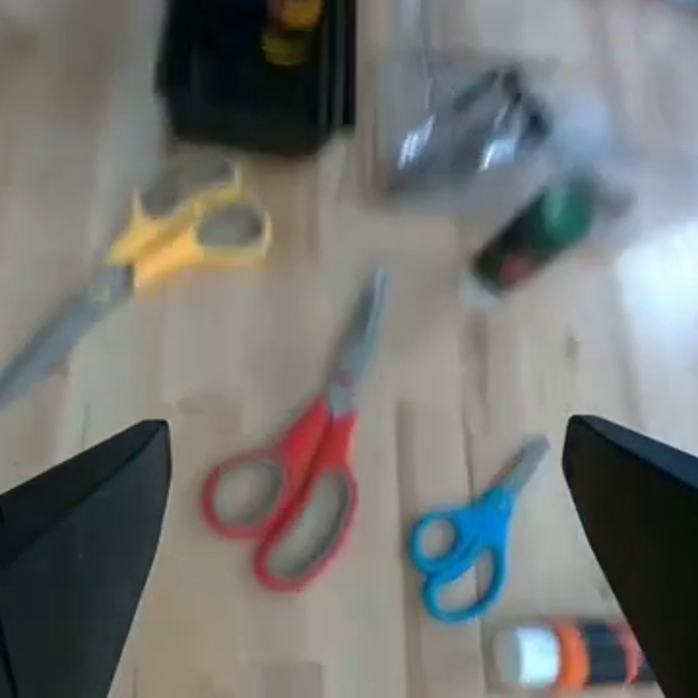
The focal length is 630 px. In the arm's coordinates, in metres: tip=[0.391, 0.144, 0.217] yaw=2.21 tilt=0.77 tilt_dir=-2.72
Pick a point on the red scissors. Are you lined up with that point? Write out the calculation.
Red scissors: pixel (297, 483)
Where the gripper would land, going straight down: (248, 550)
Offset right in the picture: about 0.024 m
Offset up in the picture: about 0.034 m
Picture right, in the arm's axes = (cos(yaw), sin(yaw)) = (cos(2.21), sin(2.21)) = (-0.597, 0.803)
Picture up, in the arm's axes = (-sin(yaw), cos(yaw)) = (-0.803, -0.597)
Move = offset right * picture right + offset up * picture up = 0.024 * (-0.597, 0.803) + 0.034 * (-0.803, -0.597) = (-0.042, -0.001) m
New position = tip + move = (0.391, 0.144) + (-0.042, -0.001) = (0.349, 0.143) m
Distance to move = sqrt((-0.042)^2 + (-0.001)^2) = 0.042 m
Lined up (within 0.02 m)? 0.042 >= 0.02, so no
